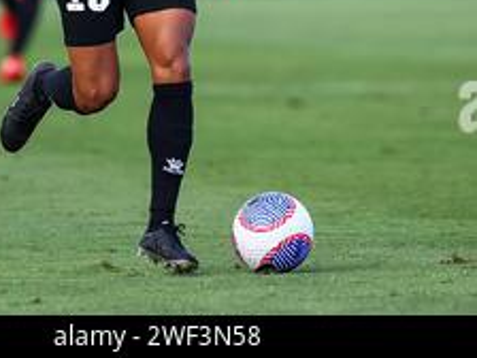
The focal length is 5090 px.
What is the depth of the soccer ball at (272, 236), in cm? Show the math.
Opposite edges: (231, 230), (314, 230)
Actual size ~ 28.4 cm
Size in pixels = 314 - 231 = 83 px
Distance = focal length * actual size / size in pixels = 5090 * 28.4 / 83 = 1741.6 cm
